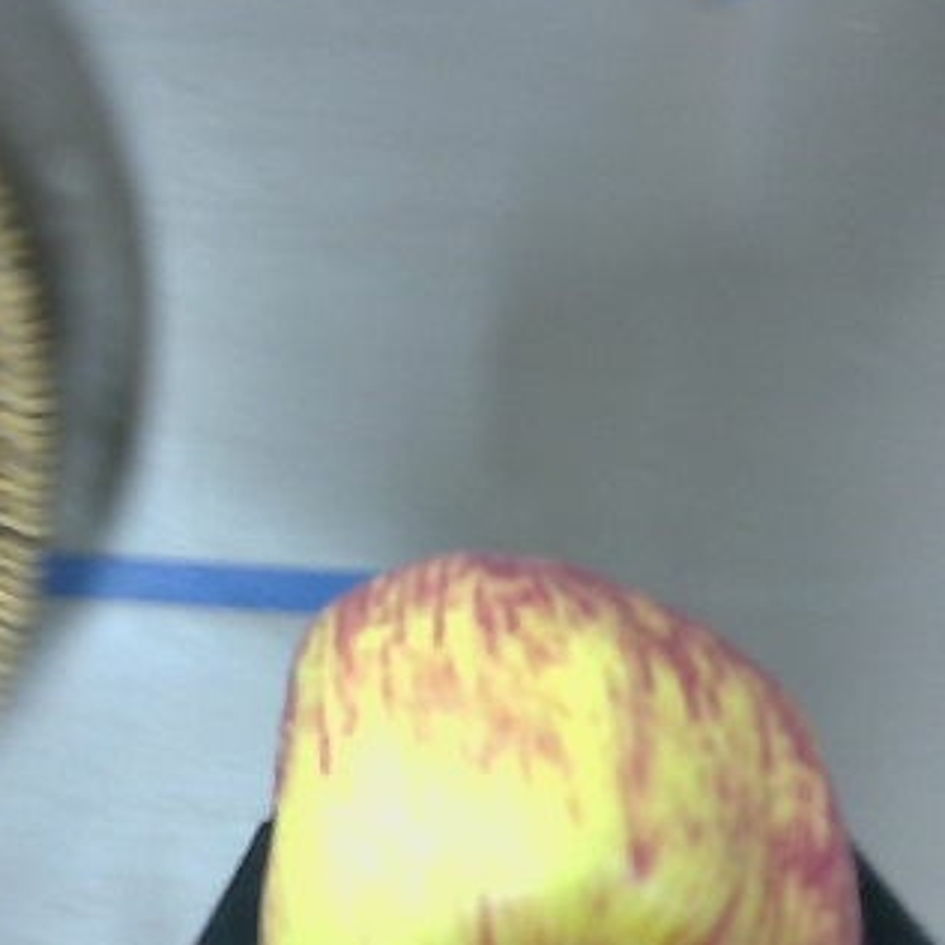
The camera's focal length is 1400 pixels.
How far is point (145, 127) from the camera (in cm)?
26.1
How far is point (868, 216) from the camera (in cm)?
26.1
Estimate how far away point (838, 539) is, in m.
0.28
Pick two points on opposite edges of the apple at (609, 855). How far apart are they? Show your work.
Actual span ≈ 5.0 cm
Edges: (270, 855), (850, 855)
Span in the image = 850 - 270 = 580 px
